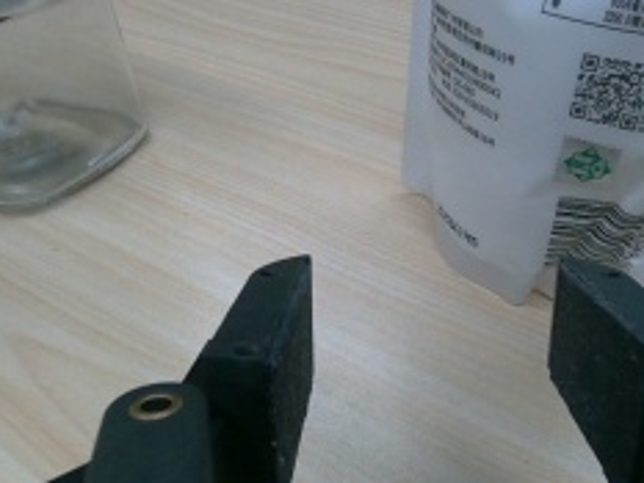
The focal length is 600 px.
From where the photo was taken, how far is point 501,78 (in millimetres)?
135

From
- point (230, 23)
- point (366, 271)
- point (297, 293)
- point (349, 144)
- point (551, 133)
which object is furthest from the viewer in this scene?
point (230, 23)

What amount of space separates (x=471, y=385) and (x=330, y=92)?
0.527ft

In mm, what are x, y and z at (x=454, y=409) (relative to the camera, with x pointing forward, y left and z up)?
(154, -35, -45)

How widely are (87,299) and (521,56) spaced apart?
144mm

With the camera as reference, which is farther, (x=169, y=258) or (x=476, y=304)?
(x=169, y=258)

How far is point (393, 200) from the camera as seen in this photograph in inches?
8.58

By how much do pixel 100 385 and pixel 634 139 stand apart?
0.148 metres

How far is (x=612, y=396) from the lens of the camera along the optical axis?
7.6 centimetres

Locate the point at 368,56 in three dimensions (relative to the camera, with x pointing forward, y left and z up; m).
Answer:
(0.299, -0.024, 0.091)

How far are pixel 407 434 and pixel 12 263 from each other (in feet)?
0.461

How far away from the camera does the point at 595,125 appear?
0.415 feet

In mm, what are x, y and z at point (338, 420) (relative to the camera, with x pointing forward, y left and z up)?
(155, -5, -47)

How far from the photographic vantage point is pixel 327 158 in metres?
0.239

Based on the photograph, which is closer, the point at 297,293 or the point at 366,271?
the point at 297,293

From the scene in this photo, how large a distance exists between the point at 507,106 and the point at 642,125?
0.030 m

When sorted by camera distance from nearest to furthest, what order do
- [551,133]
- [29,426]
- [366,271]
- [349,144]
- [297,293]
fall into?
[297,293], [551,133], [29,426], [366,271], [349,144]

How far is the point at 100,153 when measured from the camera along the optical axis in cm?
22.5

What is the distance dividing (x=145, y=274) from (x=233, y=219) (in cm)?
3.6

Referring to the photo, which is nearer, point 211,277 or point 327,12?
point 211,277

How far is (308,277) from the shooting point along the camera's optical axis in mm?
101

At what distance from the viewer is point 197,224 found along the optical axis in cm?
21.4

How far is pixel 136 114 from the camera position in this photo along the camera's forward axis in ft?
0.782
